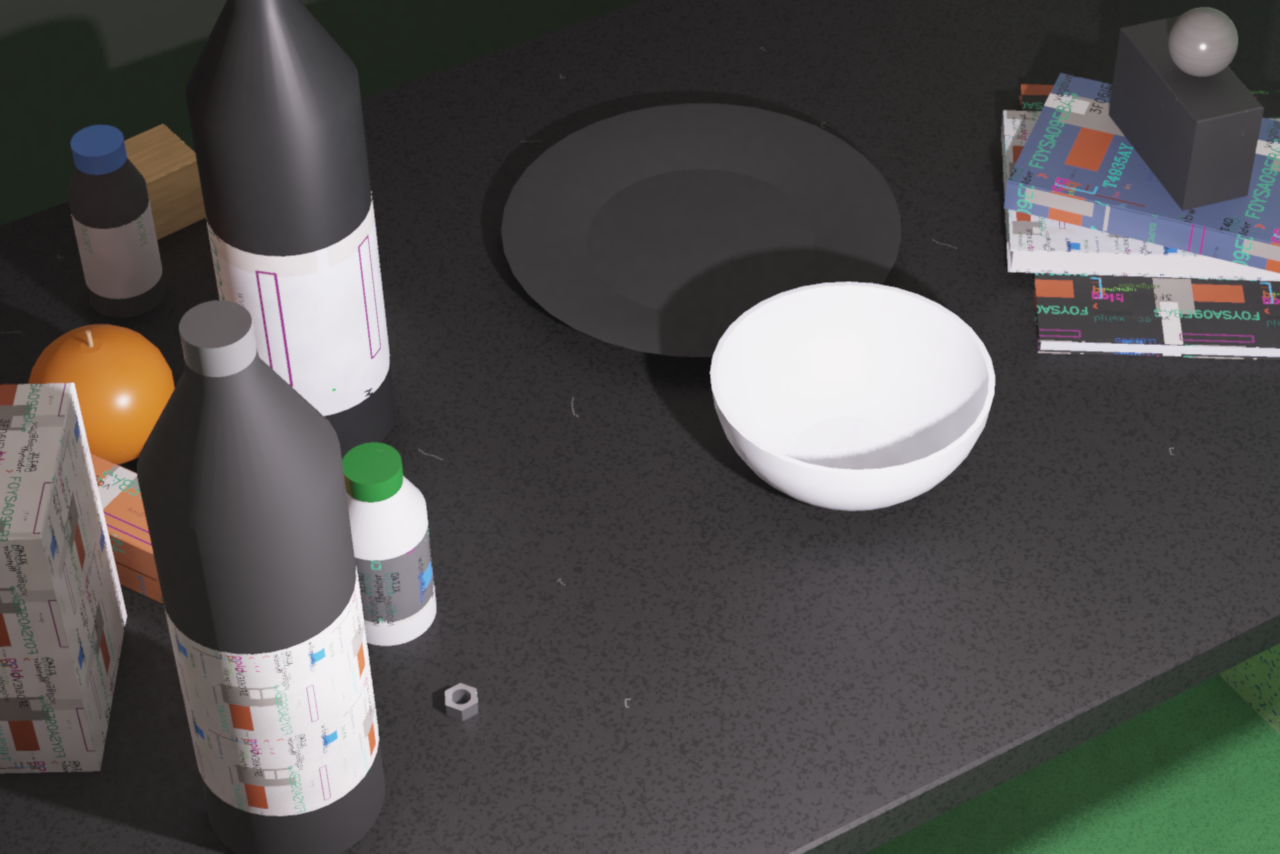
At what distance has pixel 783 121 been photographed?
164.5 cm

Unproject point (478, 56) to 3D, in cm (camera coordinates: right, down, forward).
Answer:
(-13.1, -30.1, 209.6)

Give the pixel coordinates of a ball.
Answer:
(1203, 41)

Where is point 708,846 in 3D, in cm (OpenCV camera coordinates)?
(3.3, 20.4, 125.4)

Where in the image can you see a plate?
(693, 222)

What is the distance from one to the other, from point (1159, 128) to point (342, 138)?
1.664 feet

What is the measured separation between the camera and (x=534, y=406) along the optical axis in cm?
148.1

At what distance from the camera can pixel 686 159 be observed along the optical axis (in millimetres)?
1634

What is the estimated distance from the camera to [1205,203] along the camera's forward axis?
1525mm

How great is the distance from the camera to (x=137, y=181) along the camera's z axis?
4.909ft

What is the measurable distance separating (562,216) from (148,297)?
256mm

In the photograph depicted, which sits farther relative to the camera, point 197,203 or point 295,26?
point 197,203

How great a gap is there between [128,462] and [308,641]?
1.129ft

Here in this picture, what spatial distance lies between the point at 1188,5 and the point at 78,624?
2.974ft

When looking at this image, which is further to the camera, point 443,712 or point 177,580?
point 443,712

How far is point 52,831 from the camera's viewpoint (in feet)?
4.155

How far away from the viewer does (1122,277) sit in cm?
154.0

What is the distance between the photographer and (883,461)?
1.439 metres

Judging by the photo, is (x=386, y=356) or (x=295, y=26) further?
(x=386, y=356)
